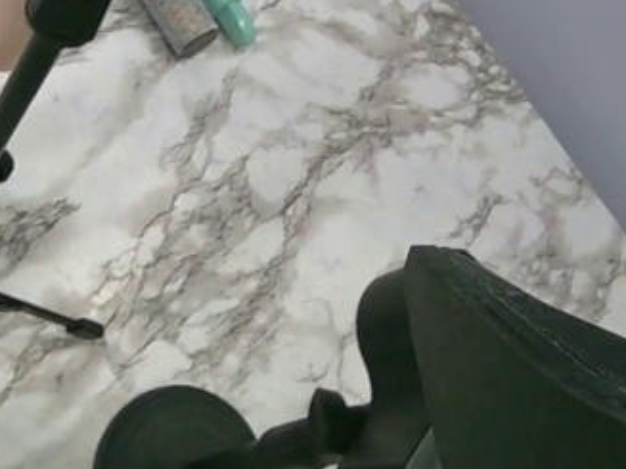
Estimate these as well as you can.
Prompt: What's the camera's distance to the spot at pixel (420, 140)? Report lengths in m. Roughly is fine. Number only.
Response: 0.72

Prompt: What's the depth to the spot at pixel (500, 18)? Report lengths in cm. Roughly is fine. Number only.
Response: 88

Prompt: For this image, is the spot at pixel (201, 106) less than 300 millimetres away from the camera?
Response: no

